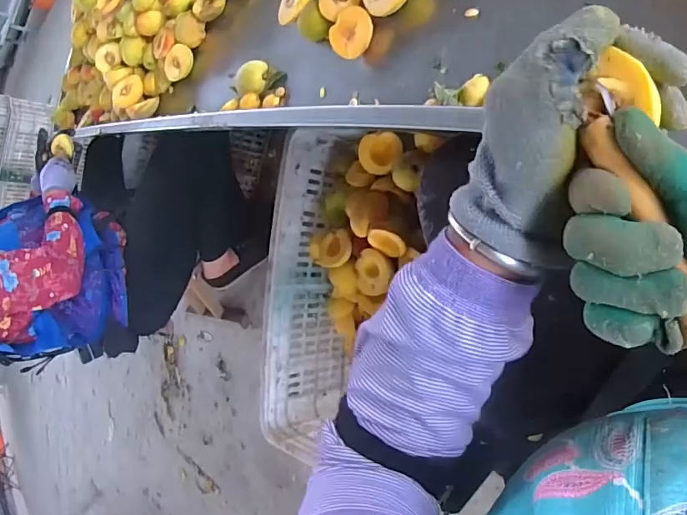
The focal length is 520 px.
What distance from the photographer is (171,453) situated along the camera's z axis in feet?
5.281

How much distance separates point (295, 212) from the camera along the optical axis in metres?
0.868

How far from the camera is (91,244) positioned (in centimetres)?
101.5

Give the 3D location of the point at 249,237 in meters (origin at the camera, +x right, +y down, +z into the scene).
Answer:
(-0.244, -0.051, 1.308)

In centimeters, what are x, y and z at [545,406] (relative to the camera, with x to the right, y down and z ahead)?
(16.6, 12.7, 39.7)

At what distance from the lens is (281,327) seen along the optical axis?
2.880ft

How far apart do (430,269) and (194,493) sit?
1.558 meters

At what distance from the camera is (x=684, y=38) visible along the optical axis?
13.51 inches

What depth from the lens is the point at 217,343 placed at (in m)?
1.451

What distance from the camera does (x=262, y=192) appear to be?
1.336 m

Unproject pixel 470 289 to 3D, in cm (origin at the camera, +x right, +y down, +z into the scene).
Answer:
(6.8, 1.7, 26.7)

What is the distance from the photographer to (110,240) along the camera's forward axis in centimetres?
105.8

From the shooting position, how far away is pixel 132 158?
4.620 ft
